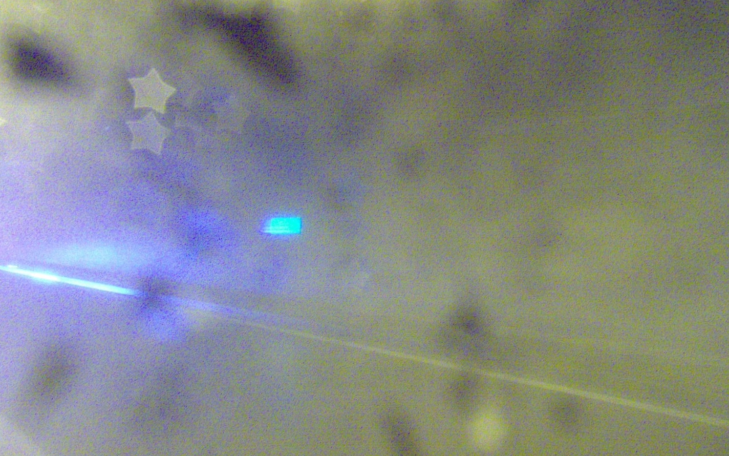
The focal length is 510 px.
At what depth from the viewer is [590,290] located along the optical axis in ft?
19.1

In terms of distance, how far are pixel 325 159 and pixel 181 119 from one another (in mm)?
4790

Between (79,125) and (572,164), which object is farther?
(79,125)

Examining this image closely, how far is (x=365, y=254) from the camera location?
829 centimetres

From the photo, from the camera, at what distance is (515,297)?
6.43m

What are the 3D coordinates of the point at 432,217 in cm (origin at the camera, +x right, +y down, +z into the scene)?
(101, -15, 751)

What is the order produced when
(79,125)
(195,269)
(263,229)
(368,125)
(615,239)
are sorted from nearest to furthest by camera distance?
(615,239) < (368,125) < (263,229) < (195,269) < (79,125)

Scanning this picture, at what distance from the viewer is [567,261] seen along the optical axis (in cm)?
606

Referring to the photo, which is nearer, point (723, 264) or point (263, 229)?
point (723, 264)

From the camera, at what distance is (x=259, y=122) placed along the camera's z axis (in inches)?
400

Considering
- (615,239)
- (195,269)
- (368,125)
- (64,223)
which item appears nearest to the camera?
(615,239)

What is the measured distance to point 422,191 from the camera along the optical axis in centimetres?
764

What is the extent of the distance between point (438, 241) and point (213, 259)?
19.9 ft

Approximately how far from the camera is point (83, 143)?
638 inches

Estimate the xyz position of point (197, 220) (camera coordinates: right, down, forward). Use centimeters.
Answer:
(-393, -17, 1217)

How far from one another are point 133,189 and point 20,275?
570 cm

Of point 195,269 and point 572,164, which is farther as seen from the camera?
point 195,269

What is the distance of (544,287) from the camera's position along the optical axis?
623 centimetres

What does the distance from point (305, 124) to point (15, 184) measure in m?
19.0

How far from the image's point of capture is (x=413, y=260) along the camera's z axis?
7.67m

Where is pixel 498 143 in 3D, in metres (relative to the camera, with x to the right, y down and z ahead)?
(1.79, -1.09, 6.74)

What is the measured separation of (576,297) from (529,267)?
0.69 meters

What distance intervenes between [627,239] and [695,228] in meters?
0.67
